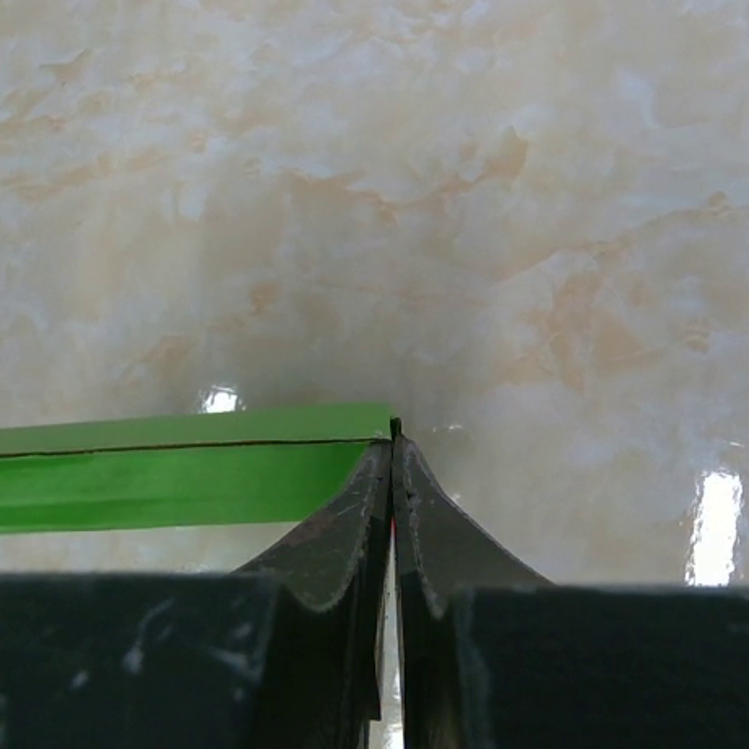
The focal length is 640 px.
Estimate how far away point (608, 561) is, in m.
0.22
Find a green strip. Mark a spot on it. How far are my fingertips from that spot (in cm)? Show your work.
Where the fingertips would meet: at (393, 454), depth: about 14.9 cm
Green strip: at (270, 483), depth: about 15.6 cm
Forward = object depth - fingertip depth = 15.6 - 14.9 = 0.7 cm
Right of the fingertips: about -3.0 cm
Down from the fingertips: about 0.8 cm
Distance = sqrt(forward^2 + right^2 + down^2) = sqrt(0.7^2 + (-3.0)^2 + 0.8^2) = 3.2 cm
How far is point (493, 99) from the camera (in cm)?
25.2
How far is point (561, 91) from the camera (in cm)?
24.7
